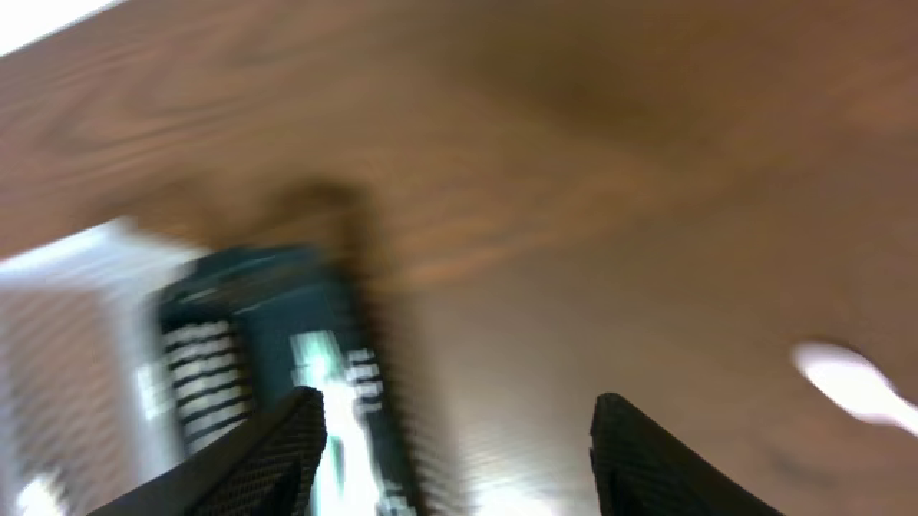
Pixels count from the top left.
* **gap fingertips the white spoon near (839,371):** 0.333 meters
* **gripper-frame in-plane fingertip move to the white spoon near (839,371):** right: 0.253 meters / down: 0.125 meters
